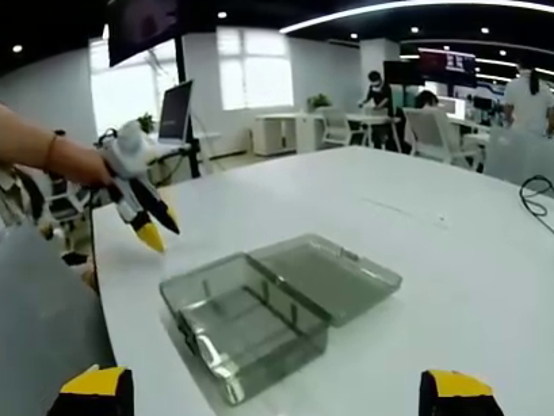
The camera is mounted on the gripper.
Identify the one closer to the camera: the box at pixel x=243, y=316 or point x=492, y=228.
The box at pixel x=243, y=316 is closest.

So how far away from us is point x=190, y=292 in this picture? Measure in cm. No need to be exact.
32 centimetres from the camera.

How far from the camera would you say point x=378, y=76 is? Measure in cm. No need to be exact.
It's roughly 400 centimetres from the lens.

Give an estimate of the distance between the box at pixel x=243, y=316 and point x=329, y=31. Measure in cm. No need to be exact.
It comes to 648 centimetres.

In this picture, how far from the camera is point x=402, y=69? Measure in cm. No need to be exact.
Roughly 329 centimetres.

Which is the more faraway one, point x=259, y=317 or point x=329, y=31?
Point x=329, y=31, by depth.

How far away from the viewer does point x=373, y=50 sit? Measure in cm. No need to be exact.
About 530 centimetres.

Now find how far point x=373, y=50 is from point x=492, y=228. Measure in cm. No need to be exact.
It's about 618 centimetres.

